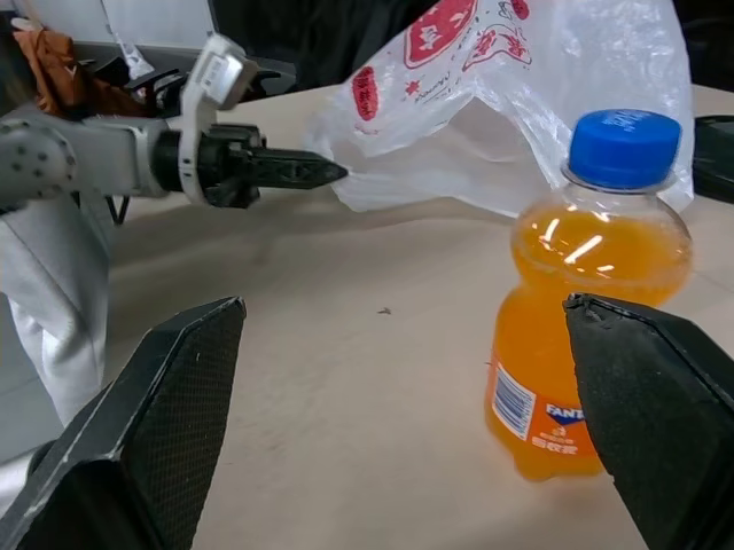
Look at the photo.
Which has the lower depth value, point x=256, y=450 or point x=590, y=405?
point x=590, y=405
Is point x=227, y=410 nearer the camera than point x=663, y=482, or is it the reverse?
point x=663, y=482
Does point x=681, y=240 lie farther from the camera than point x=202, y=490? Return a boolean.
true
